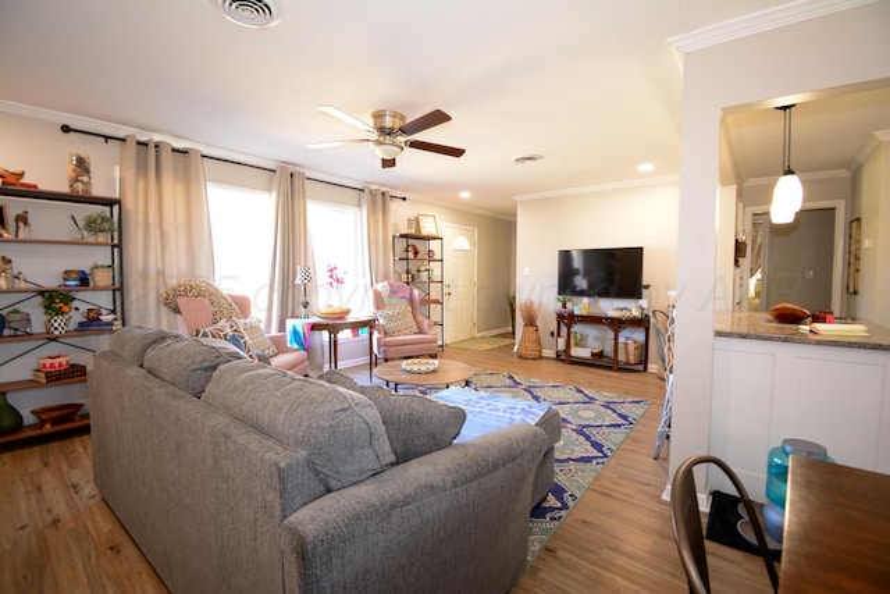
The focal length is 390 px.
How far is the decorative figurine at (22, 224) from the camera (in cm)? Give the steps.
Edges: (22, 210), (23, 238)
Actual span ~ 21.2 cm
Span in the image = sqrt((23 - 22)**2 + (238 - 210)**2) = 28 px
Distance from the camera = focal length * actual span / span in the image = 390 * 21.2 / 28 = 295.3 cm
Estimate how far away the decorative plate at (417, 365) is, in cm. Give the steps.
Edges: (401, 366), (438, 366)
Actual span ~ 32.4 cm
Span in the image = 438 - 401 = 37 px
Distance from the camera = focal length * actual span / span in the image = 390 * 32.4 / 37 = 341.5 cm
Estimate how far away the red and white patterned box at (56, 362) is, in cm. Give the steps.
Edges: (38, 364), (70, 361)
Actual span ~ 24.9 cm
Span in the image = sqrt((70 - 38)**2 + (364 - 361)**2) = 32 px
Distance from the camera = focal length * actual span / span in the image = 390 * 24.9 / 32 = 303.5 cm
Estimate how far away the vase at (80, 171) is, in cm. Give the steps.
Edges: (80, 153), (80, 195)
Actual span ~ 33.0 cm
Span in the image = 195 - 153 = 42 px
Distance from the camera = focal length * actual span / span in the image = 390 * 33.0 / 42 = 306.4 cm
